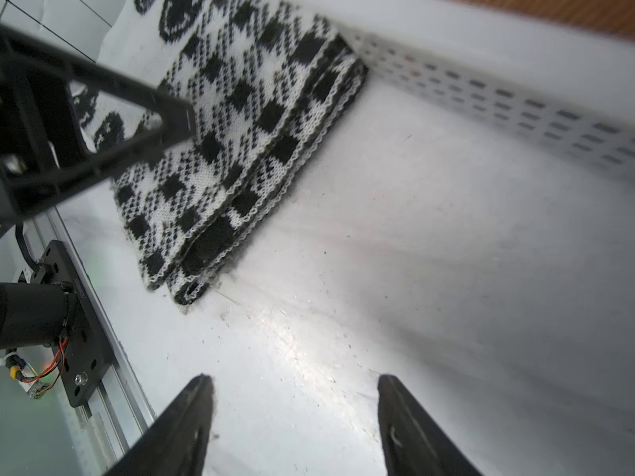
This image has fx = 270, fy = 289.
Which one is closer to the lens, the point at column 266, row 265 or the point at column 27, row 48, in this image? the point at column 27, row 48
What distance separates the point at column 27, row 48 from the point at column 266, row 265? about 6.4 inches
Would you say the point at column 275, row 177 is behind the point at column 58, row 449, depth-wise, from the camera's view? nope
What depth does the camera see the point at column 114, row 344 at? about 10.2 inches
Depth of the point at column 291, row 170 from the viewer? about 7.5 inches
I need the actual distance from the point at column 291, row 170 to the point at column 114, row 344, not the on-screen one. about 9.8 inches
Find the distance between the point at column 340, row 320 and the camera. about 7.1 inches
